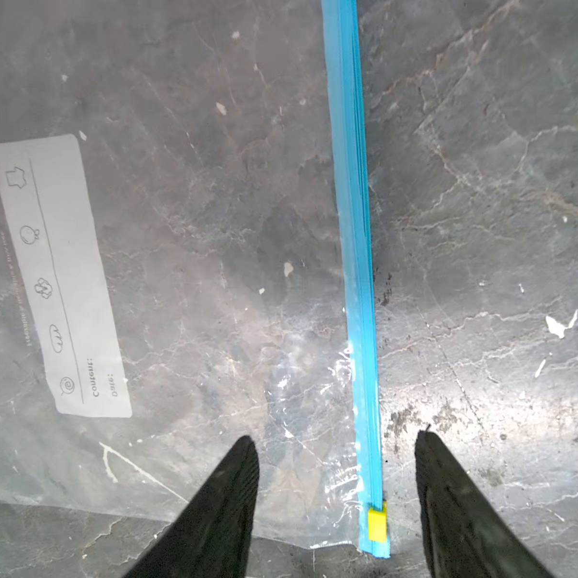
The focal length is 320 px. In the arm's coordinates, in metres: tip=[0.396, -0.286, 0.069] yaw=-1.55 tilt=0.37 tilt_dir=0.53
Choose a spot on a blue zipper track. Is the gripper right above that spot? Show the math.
Blue zipper track: pixel (367, 422)
Going straight down, the gripper lands at: (357, 379)
Gap right in the picture ≈ 0.006 m
Gap up in the picture ≈ -0.019 m
Picture right, in the arm's axes = (cos(yaw), sin(yaw)) = (cos(-1.55), sin(-1.55)) = (0.021, -1.000)
Picture up, in the arm's axes = (-sin(yaw), cos(yaw)) = (1.000, 0.021)
Move = gap right × picture right + gap up × picture up = 0.006 × (0.021, -1.000) + (-0.019) × (1.000, 0.021) = (-0.019, -0.006) m
Target = tip + move = (0.396, -0.286) + (-0.019, -0.006) = (0.377, -0.292) m
Length of the move = √((-0.019)² + (-0.006)²) = 0.01992 m
Lined up (within 0.02 m)? 0.01992 < 0.02, so yes
